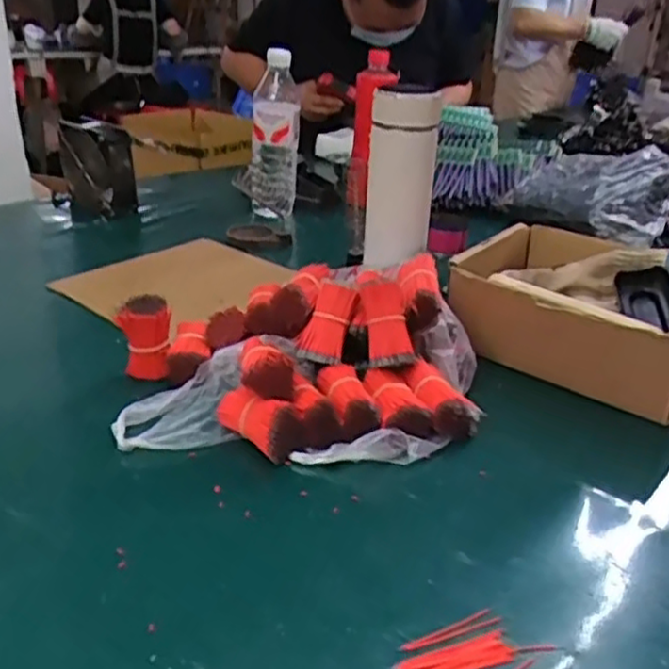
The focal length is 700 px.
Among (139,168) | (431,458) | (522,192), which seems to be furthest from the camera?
(139,168)

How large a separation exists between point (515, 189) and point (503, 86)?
1206 mm

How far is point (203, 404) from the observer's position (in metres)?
0.551

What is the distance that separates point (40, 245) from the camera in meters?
0.872

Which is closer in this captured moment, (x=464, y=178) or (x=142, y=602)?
(x=142, y=602)

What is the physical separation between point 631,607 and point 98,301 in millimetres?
564

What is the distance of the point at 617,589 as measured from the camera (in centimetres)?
40.6

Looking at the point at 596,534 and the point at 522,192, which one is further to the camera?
the point at 522,192

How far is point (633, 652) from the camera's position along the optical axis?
369 mm

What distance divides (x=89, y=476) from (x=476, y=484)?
0.883 ft

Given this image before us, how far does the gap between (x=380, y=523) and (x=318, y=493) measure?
0.049m

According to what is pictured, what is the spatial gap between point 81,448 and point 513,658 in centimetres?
32.4

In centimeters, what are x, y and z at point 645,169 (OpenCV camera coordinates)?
(45.0, -23.9, 100.6)

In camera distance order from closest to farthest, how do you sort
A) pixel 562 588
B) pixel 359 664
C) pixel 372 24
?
pixel 359 664 → pixel 562 588 → pixel 372 24

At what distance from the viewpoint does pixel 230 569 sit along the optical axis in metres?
0.410

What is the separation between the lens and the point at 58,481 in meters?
0.477

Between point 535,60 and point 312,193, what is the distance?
1.150 metres

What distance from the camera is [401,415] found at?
0.518m

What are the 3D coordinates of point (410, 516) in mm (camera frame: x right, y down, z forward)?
(50, 121, 462)

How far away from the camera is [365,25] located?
1.336m

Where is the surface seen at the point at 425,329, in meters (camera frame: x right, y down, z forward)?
(0.075, -0.004, 0.576)

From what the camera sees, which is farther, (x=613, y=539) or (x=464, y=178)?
(x=464, y=178)

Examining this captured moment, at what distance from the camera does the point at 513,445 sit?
541 mm
